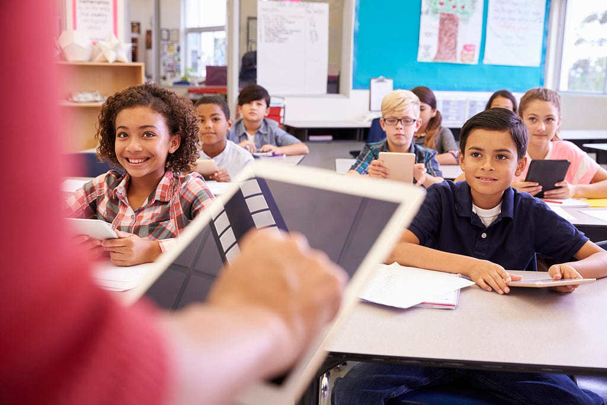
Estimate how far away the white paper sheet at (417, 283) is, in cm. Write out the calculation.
Edges: (379, 267), (474, 284)
True size ≈ 26.5 cm
Size in pixels = √((474 - 379)² + (284 - 267)²) = 97 px
Focal length ≈ 580 px
Depth = focal length · true size / size in pixels = 580 · 26.5 / 97 = 158.5 cm
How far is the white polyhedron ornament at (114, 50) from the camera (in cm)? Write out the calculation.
Edges: (93, 48), (131, 48)
True size ≈ 30.8 cm
Size in pixels = 131 - 93 = 38 px
Depth = focal length · true size / size in pixels = 580 · 30.8 / 38 = 470.1 cm
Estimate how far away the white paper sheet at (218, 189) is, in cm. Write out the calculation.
Edges: (205, 182), (230, 185)
True size ≈ 12.6 cm
Size in pixels = √((230 - 205)² + (185 - 182)²) = 25 px
Depth = focal length · true size / size in pixels = 580 · 12.6 / 25 = 292.3 cm
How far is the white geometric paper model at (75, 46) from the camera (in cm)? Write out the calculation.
Edges: (58, 45), (93, 45)
True size ≈ 26.6 cm
Size in pixels = 93 - 58 = 35 px
Depth = focal length · true size / size in pixels = 580 · 26.6 / 35 = 440.8 cm
